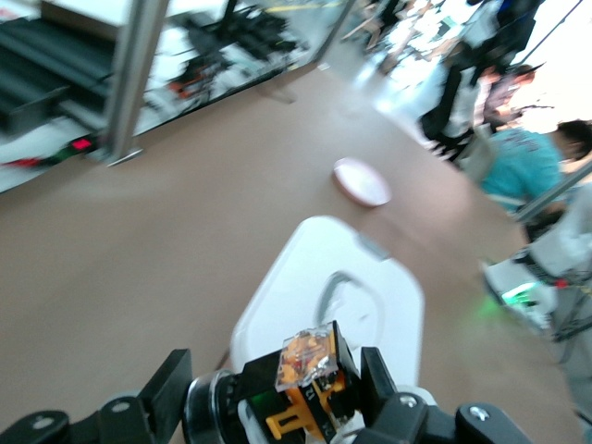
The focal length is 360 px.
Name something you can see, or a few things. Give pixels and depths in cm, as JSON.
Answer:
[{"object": "orange switch", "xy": [311, 377], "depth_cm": 12.5}]

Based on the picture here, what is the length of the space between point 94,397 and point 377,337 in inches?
13.76

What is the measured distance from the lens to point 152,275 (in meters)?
0.55

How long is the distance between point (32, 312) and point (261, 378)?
0.43 meters

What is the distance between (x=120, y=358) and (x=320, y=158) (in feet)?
2.50

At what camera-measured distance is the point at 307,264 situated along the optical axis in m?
0.50

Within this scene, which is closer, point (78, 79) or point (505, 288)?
point (78, 79)

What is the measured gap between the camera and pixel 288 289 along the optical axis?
44.8 cm

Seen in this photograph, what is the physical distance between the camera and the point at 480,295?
1013 mm

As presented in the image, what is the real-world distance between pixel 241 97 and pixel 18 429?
105.0cm

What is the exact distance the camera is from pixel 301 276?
1.559 feet

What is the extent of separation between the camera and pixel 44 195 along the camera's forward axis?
1.760 ft

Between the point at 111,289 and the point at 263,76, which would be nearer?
the point at 111,289

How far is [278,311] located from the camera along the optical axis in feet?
1.37

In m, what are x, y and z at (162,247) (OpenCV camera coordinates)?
(-0.223, 0.035, 0.584)

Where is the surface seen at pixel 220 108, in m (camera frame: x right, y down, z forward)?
(-0.208, -0.312, 0.950)

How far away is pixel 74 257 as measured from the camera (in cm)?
50.2

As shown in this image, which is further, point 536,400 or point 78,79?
point 536,400
